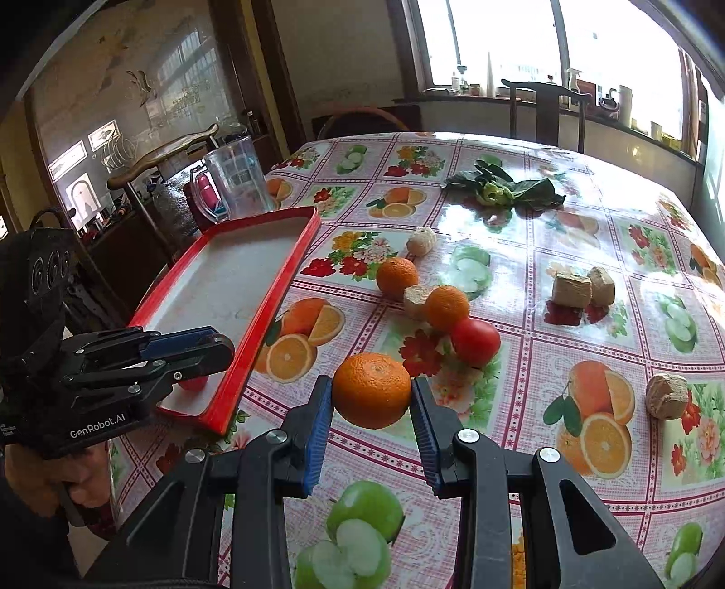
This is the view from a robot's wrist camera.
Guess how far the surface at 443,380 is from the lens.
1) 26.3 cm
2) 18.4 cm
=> 2
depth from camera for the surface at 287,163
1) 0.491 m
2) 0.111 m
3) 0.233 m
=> 1
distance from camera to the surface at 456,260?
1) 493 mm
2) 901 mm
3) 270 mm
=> 3
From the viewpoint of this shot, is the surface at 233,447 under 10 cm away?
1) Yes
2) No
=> 2
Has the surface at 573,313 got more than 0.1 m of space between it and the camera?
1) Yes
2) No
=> 1
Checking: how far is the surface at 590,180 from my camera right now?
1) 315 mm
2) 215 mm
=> 1
